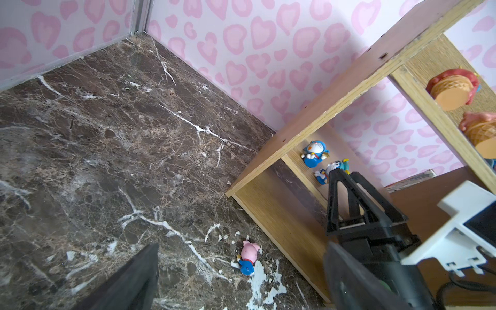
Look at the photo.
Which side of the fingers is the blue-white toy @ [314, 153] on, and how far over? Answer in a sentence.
To line the gripper up with the blue-white toy @ [314, 153], it needs to move 4.5 inches right.
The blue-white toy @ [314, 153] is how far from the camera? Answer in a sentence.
The estimated depth of the blue-white toy @ [314, 153] from the camera is 10.8 inches.
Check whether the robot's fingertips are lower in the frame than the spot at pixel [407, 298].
No.
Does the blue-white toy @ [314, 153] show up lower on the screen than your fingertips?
No.
